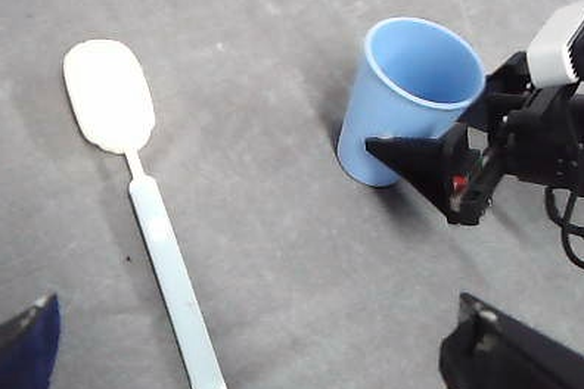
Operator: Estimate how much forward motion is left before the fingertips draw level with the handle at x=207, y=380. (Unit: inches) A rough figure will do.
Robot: ~8 inches
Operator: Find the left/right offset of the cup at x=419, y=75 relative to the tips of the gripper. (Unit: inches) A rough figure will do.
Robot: right by 5 inches
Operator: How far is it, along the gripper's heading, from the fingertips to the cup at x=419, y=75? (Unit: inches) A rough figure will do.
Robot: ~14 inches
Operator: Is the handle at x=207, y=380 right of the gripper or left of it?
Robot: left
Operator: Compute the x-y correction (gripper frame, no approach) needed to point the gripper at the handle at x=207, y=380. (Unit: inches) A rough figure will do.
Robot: left by 1 inch, down by 7 inches
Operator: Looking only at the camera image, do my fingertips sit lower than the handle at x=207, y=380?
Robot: no
